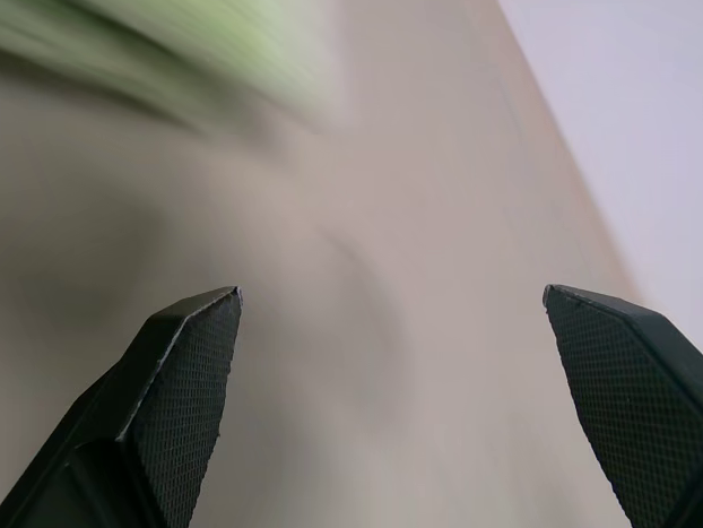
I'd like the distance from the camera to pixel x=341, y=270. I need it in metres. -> 0.161 m
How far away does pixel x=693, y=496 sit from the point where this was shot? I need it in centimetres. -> 6.0 cm
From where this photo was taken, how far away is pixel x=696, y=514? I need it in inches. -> 2.4 in
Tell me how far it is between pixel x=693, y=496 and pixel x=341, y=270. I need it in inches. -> 4.6 in
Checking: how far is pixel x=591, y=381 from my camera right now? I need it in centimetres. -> 8.1 cm
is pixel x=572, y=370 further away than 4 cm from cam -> Yes
